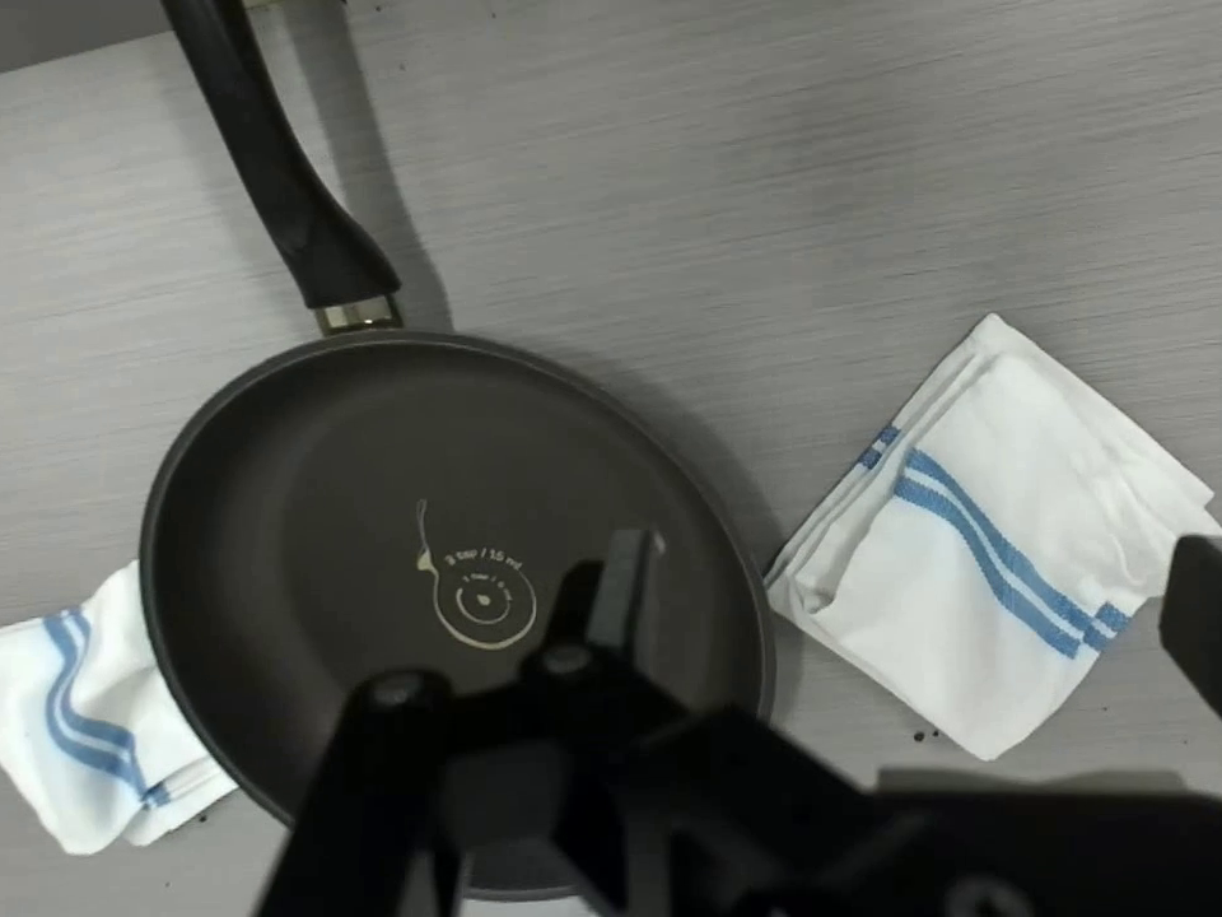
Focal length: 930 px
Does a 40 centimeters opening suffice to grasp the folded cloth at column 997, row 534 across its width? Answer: yes
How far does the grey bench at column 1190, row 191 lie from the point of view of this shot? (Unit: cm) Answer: 39.0 centimeters
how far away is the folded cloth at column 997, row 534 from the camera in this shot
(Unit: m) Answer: 0.434 meters
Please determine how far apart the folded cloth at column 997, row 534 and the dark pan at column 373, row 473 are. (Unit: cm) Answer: 31.4 centimeters
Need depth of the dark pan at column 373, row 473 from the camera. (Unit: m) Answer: 0.484 meters
